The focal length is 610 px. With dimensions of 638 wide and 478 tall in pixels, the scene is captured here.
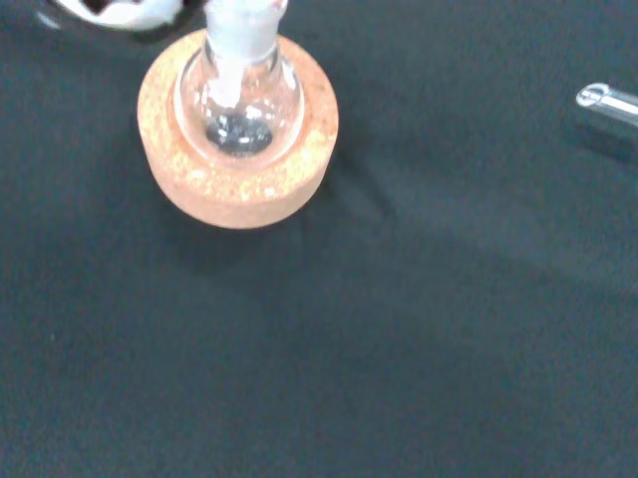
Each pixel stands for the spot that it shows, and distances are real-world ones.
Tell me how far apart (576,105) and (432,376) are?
158 millimetres

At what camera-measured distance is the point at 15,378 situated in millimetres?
224

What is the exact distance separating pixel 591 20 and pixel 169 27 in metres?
0.216

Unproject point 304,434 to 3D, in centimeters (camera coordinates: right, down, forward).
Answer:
(-0.7, 7.5, 23.3)

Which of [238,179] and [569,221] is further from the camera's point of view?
[569,221]

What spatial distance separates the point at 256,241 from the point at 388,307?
2.44 inches

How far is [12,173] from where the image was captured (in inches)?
9.79

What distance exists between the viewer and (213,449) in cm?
22.7

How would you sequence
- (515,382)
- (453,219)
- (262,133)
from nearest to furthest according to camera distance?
(262,133), (515,382), (453,219)

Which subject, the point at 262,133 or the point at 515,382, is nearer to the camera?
the point at 262,133

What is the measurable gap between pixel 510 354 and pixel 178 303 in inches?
5.46

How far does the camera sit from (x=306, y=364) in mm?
242

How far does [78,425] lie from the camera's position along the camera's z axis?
0.729 feet

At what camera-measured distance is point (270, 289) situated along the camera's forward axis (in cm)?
25.0

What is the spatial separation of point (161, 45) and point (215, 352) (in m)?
0.142

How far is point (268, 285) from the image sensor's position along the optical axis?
0.250 meters

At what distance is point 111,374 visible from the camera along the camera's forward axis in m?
0.230

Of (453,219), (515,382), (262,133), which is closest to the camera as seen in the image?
(262,133)

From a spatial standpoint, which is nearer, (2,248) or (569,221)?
(2,248)

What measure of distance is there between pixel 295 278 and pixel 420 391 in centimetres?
6.8

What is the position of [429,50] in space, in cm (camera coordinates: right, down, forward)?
(5.3, -9.4, 30.1)

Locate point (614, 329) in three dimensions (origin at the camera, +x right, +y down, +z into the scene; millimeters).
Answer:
(128, 39, 268)

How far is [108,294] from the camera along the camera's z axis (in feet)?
0.785
